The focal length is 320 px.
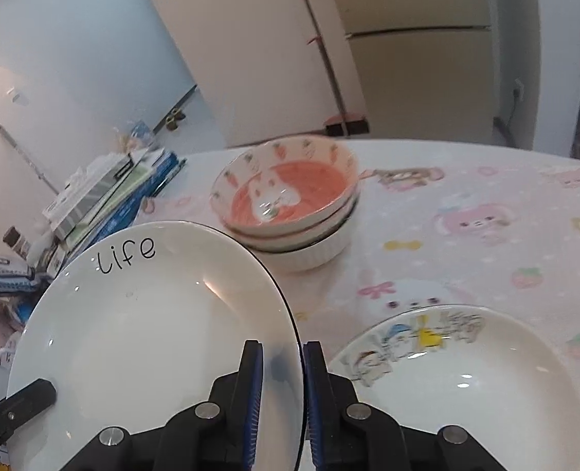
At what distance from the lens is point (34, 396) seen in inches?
5.13

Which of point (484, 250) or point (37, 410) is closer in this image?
point (37, 410)

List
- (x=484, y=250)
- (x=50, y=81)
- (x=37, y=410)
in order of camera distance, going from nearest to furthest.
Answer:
(x=37, y=410), (x=484, y=250), (x=50, y=81)

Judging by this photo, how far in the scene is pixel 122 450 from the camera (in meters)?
0.05

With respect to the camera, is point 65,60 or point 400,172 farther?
point 65,60

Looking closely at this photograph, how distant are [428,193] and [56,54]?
2880mm

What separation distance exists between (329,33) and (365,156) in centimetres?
105.8

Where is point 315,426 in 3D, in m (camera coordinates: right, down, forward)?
(0.007, 0.049, 0.071)

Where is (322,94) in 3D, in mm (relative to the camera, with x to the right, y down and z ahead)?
(174, -749, 1546)

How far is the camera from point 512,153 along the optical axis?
31.8 cm

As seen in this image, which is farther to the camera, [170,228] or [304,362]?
[170,228]

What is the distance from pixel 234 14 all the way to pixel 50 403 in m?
1.68

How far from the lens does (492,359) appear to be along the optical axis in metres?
0.17

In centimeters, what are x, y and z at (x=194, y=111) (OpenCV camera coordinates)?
(-97.6, -131.3, 302.2)

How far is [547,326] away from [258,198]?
28.7 centimetres

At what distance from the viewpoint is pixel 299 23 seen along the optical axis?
127.0 centimetres

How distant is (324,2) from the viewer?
1023mm

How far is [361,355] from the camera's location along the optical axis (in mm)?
199

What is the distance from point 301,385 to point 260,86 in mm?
1732

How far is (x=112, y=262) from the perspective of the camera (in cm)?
18.5

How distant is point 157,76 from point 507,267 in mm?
3555

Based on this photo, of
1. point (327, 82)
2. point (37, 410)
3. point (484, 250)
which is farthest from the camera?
point (327, 82)

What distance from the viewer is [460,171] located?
0.32 metres
